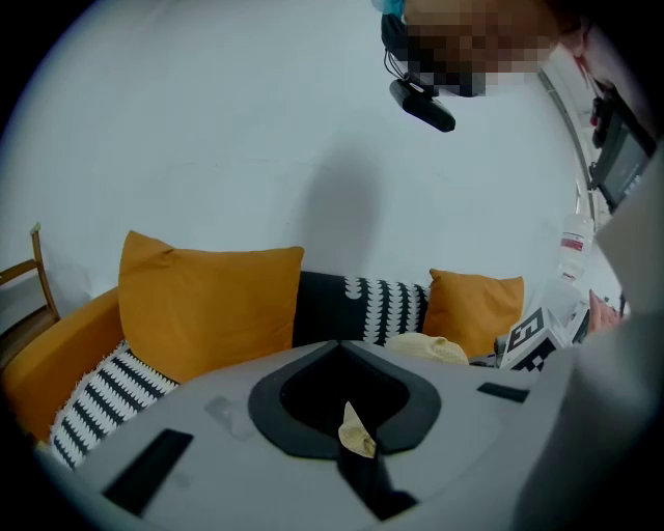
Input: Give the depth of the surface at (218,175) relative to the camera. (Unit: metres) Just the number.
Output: 0.323
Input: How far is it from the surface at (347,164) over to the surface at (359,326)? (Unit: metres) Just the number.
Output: 0.425
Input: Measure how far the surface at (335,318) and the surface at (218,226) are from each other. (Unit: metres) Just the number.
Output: 0.399
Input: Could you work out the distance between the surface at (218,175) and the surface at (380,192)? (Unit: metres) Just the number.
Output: 0.433
